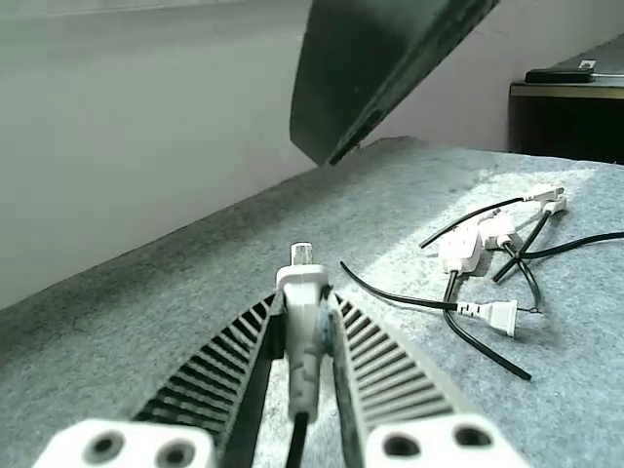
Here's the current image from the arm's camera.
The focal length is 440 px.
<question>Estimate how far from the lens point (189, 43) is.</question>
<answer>48.8 cm</answer>
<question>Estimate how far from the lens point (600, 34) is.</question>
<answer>131.4 cm</answer>
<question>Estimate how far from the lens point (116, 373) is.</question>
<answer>31.4 cm</answer>
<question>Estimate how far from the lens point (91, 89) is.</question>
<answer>42.9 cm</answer>
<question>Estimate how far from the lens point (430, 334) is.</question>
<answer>30.8 cm</answer>
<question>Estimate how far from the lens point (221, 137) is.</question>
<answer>54.2 cm</answer>
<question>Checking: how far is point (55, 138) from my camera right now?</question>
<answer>41.5 cm</answer>
